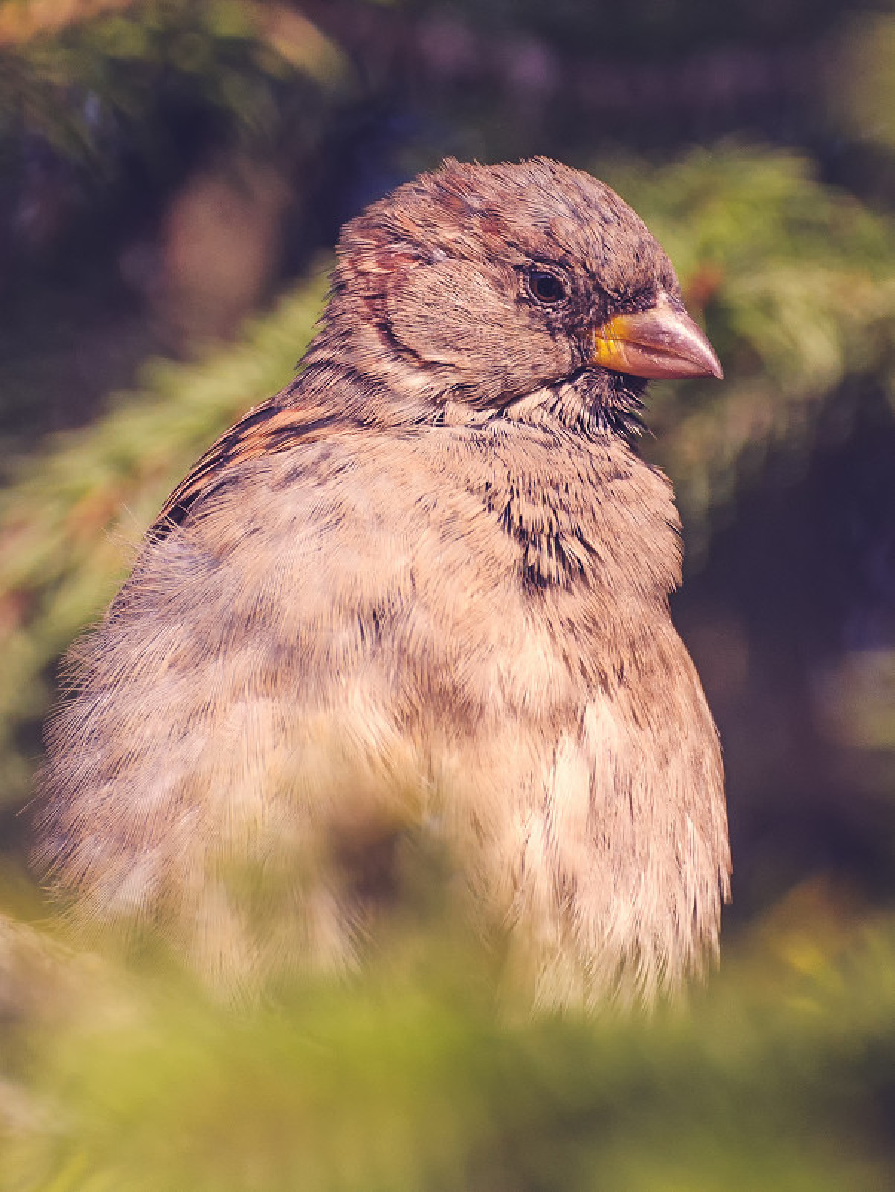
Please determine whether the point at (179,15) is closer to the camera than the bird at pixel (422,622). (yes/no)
No
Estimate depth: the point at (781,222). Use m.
0.195m
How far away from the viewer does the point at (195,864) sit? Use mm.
154mm
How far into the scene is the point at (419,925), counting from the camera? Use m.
0.103m
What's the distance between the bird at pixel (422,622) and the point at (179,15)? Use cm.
7.4cm
